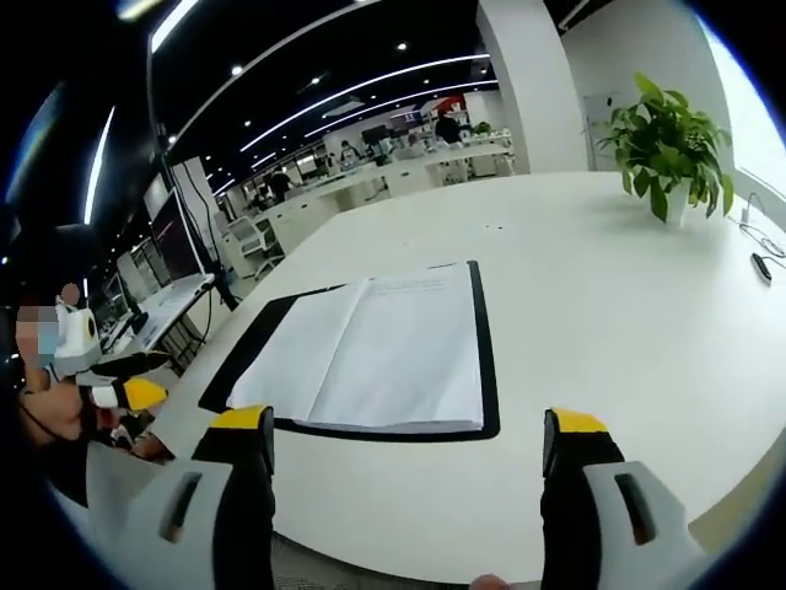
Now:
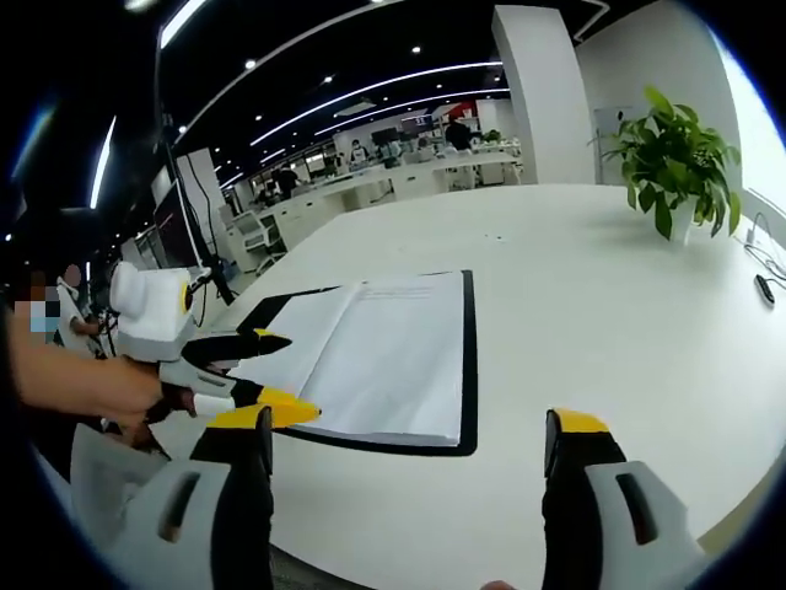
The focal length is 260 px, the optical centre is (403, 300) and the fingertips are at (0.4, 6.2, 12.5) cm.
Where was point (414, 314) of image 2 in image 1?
[426, 306]
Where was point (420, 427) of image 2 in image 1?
[446, 413]
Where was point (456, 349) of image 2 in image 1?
[470, 337]
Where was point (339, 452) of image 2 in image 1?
[358, 445]
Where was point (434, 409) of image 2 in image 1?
[459, 395]
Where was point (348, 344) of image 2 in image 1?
[362, 340]
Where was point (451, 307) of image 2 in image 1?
[461, 298]
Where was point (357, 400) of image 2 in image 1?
[379, 393]
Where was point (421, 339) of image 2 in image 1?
[436, 330]
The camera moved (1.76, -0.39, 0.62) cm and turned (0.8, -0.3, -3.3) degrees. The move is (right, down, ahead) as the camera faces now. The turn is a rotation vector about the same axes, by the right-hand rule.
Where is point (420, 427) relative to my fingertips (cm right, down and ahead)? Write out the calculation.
In image 1: (446, 413)
Lens distortion: small
Without the rotation = (446, 413) rotated by (-0.8, 0.3, 3.3) degrees = (441, 420)
Disparity in x = 441 - 420 = 21 px
Pixels from centre = 441 - 403 = 38 px
Depth = (focal length * move right - pixels from centre * move ahead) / disparity = (260 * 1.76 - 38 * 0.62) / 21 = (457.6 - 23.56) / 21 = 434.04 / 21 = 20.7 cm
Right of the camera ~ 1.5 cm
Down from the camera ~ 11.0 cm
From the fingertips = (right, down, depth) - fingertips = (1.5, 11.0, 20.7) - (0.4, 6.2, 12.5) = (1.1, 4.8, 8.2) cm
Between the fingers? no
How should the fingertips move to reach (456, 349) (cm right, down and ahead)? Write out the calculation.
In image 1: (470, 337)
Lens distortion: too large to triangulate
Depth ~ 28.9 cm
Right of the camera ~ 6.1 cm
Down from the camera ~ 5.6 cm
From the fingertips = (right, down, depth) - fingertips = (6.1, 5.6, 28.9) - (0.4, 6.2, 12.5) = (5.7, -0.6, 16.4) cm
Between the fingers? no
